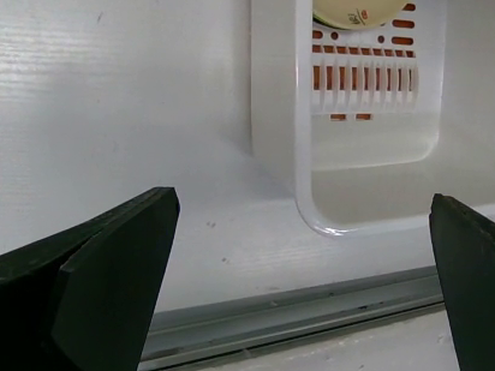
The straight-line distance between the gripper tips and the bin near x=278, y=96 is 20.8 cm.
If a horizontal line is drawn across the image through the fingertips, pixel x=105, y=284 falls below it.
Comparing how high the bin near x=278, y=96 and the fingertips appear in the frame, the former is higher.
